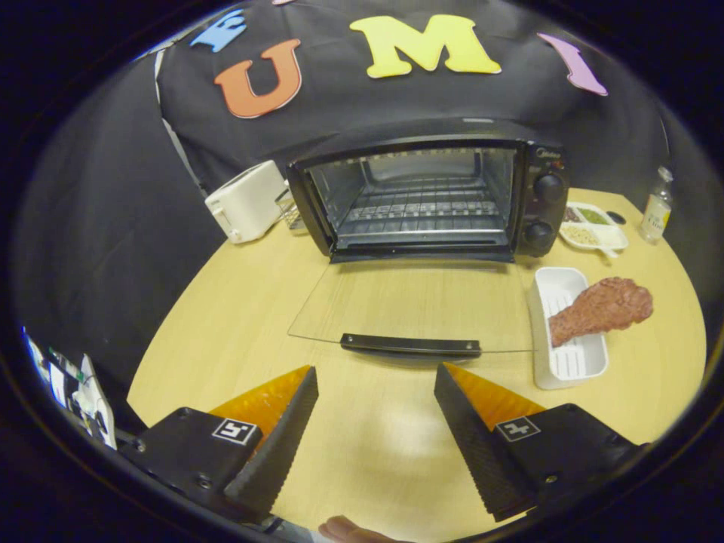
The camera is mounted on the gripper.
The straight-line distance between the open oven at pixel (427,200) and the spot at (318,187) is 8 inches.
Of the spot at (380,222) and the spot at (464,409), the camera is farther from the spot at (380,222).
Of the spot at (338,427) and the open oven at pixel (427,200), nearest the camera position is the spot at (338,427).
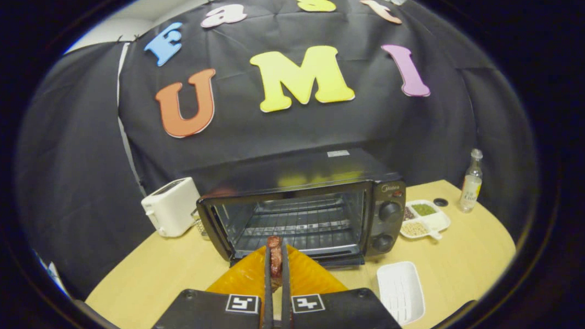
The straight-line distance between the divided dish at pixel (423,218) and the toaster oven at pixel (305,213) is 13 inches.
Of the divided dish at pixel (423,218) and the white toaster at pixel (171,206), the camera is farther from the white toaster.
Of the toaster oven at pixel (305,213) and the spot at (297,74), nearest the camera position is the toaster oven at pixel (305,213).
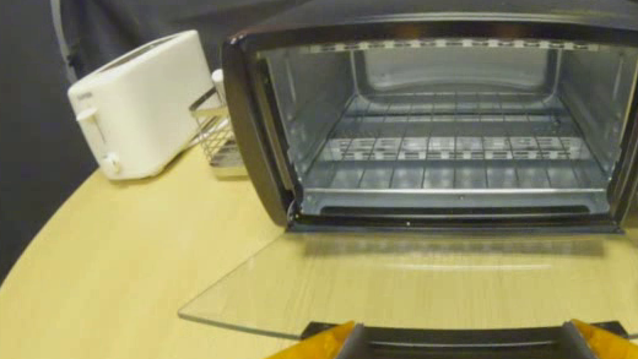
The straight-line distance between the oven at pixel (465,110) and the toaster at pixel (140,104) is 16 inches.
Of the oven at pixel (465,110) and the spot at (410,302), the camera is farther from the oven at pixel (465,110).
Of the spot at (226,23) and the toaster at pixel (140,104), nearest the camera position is the toaster at pixel (140,104).
